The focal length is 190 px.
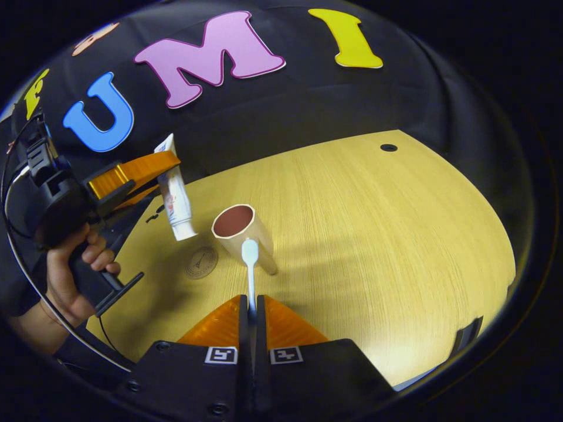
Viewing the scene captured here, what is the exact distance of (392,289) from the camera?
21.4 cm

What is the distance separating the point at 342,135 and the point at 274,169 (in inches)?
10.54

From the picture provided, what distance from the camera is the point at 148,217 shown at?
617 mm

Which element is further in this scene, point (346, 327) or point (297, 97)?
point (297, 97)

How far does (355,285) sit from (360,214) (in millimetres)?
152

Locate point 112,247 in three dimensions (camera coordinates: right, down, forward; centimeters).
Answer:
(-85.3, 21.0, 66.7)

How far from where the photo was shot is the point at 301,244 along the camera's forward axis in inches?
12.93

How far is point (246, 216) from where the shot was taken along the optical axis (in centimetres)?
31.7

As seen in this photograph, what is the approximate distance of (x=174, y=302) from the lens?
0.951 ft

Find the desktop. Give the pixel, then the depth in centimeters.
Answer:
(372, 234), 29.5 centimeters

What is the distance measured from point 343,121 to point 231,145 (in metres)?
0.369

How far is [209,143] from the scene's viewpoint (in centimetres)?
53.7

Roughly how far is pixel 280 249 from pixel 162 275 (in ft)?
0.945

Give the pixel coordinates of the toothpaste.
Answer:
[173, 193]

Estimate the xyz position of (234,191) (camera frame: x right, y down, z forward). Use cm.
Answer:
(-13.3, -6.3, 53.1)

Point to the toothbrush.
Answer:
(250, 272)

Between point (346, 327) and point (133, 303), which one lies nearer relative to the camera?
point (346, 327)

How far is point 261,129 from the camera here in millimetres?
523

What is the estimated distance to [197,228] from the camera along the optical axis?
45.3 cm

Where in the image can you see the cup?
(240, 232)

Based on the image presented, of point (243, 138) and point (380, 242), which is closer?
point (380, 242)
